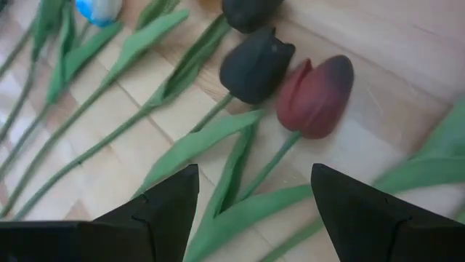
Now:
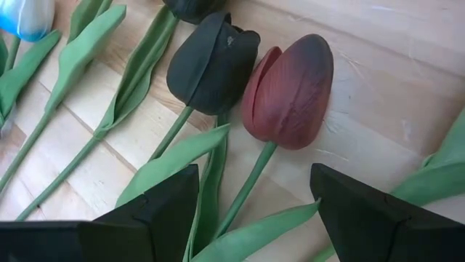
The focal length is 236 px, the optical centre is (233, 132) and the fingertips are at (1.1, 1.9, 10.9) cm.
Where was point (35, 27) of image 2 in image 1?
[106, 16]
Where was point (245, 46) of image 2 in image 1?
[284, 54]
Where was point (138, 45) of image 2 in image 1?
[194, 42]
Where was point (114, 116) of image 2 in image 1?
[163, 96]
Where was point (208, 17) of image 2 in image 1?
[260, 29]
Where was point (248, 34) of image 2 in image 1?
[288, 46]
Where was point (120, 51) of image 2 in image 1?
[173, 45]
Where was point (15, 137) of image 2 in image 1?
[68, 104]
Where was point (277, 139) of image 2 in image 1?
[305, 130]
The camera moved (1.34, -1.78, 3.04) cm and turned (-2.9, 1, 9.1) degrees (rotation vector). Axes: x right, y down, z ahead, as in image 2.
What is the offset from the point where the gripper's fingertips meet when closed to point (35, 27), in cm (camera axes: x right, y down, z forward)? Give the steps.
Same point in image 1: (106, 16)
Lens distortion: small
With the camera's turn undone = (106, 16) rotated by (2.9, -1, -9.1) degrees = (79, 22)
Parallax in x = 79 - 35 = 44 px
Pixels from centre = 79 - 233 = -154 px
Depth = (focal length * move right - pixels from centre * move ahead) / parallax = (236 * 1.34 - (-154) * 3.04) / 44 = (316.24 - (-468.16)) / 44 = 784.4 / 44 = 17.8 cm
Right of the camera ~ -15.1 cm
Down from the camera ~ -8.0 cm
Offset = (right, down, depth) - fingertips = (-15.1, -8.0, 17.8) - (1.1, 1.9, 10.9) = (-16.2, -9.9, 6.9) cm
Would closing now pinch that exact spot? no
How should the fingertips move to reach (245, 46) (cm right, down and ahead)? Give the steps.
Same point in image 1: (284, 54)
Lens distortion: small
With the camera's turn undone = (284, 54) rotated by (2.9, -1, -9.1) degrees = (267, 34)
Parallax in x = 267 - 245 = 22 px
Pixels from centre = 267 - 233 = 34 px
Depth = (focal length * move right - pixels from centre * move ahead) / parallax = (236 * 1.34 - 34 * 3.04) / 22 = (316.24 - 103.36) / 22 = 212.88 / 22 = 9.7 cm
Right of the camera = (x - centre x) * depth / focal length = (245 - 233) * 9.7 / 236 = 0.5 cm
Down from the camera = (y - centre y) * depth / focal length = (46 - 132) * 9.7 / 236 = -3.5 cm
Offset = (right, down, depth) - fingertips = (0.5, -3.5, 9.7) - (1.1, 1.9, 10.9) = (-0.6, -5.4, -1.2) cm
Would closing now pinch that exact spot? no
